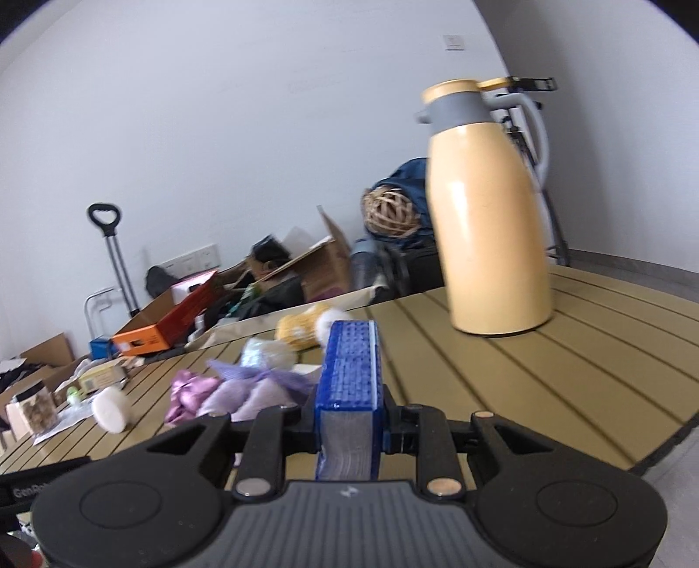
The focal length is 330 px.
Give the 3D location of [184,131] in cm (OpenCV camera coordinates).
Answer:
(-68.1, -75.1, 104.5)

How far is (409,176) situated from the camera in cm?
102.0

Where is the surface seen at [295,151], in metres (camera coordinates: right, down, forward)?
(-0.210, -0.618, 1.104)

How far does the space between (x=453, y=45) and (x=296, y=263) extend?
1237 mm

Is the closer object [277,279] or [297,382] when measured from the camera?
[297,382]

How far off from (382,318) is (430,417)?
46.5 centimetres

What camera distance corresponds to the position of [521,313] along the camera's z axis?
344mm

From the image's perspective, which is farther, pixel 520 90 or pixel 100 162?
pixel 100 162

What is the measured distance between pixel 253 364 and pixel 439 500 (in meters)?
0.351

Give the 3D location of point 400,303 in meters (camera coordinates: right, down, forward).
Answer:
(0.094, -0.022, 0.617)

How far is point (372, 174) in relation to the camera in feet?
3.727

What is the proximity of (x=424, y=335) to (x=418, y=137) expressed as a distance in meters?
0.997

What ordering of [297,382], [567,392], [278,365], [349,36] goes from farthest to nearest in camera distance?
1. [349,36]
2. [278,365]
3. [297,382]
4. [567,392]

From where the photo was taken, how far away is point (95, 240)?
1112mm

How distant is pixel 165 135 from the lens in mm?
1038

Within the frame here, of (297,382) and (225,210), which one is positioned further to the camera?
(225,210)

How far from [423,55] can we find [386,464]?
1.482m

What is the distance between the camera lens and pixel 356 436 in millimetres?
100

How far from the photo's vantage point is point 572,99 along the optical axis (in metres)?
1.524

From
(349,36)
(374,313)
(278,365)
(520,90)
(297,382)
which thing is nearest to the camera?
(297,382)

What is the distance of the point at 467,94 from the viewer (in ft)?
1.001

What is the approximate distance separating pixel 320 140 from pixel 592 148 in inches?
77.39

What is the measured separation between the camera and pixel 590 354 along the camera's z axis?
257mm
